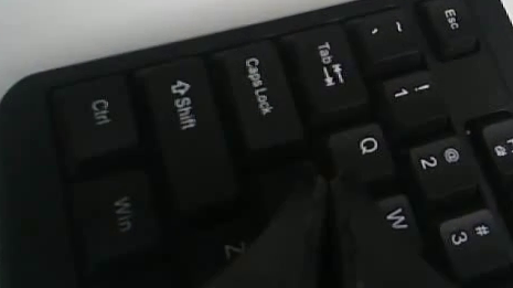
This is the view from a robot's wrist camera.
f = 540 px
Query: The keyboard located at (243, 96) left of the gripper?
Result: yes
Query: how far in front of the tool tip is the keyboard, along the approach
Result: 0.025 meters
Query: Teleop check: in the wrist view, should I jog up or down to line up with the keyboard, and how far?
Result: up 0.025 meters
